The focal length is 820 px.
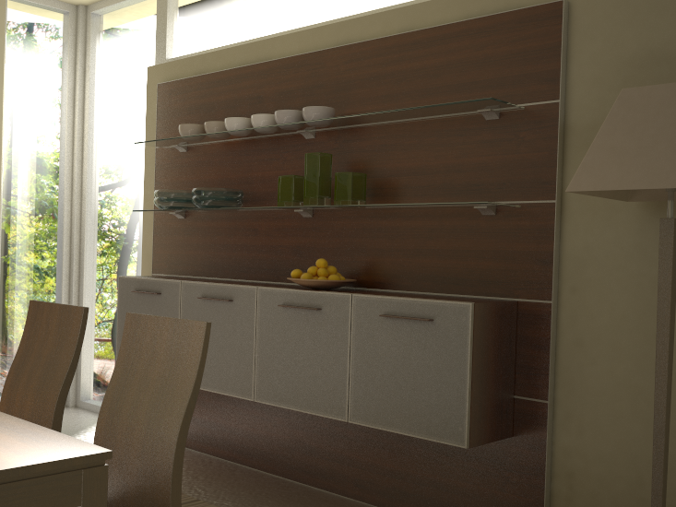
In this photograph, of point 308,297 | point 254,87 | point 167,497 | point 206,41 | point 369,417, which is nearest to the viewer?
point 167,497

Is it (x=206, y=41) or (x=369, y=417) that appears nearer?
(x=369, y=417)

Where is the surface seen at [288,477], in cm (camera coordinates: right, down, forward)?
(-27, 119, 432)

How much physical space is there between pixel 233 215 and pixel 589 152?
7.84 ft

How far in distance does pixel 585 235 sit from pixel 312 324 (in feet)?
4.12

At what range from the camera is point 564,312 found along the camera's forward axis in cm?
334

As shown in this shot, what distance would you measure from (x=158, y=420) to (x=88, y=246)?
4130 millimetres

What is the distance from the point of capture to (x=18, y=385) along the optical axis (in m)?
2.62

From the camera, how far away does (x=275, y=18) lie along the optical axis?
4.70 meters

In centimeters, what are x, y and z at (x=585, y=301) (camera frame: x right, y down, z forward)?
(98, 19, 329)

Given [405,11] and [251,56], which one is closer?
[405,11]

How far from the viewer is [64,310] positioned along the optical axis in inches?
102

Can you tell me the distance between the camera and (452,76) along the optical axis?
145 inches

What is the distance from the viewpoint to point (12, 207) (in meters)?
5.71

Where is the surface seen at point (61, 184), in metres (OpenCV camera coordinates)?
(-2.05, -0.51, 5.99)

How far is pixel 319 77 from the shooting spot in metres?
4.23

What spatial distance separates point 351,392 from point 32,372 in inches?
57.2

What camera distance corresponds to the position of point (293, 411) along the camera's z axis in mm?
4300

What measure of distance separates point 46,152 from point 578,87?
158 inches

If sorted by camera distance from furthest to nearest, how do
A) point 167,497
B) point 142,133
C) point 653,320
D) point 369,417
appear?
1. point 142,133
2. point 369,417
3. point 653,320
4. point 167,497

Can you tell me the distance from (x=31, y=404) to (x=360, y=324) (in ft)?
4.86

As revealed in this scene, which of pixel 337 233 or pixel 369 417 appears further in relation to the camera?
pixel 337 233

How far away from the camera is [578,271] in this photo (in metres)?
3.31
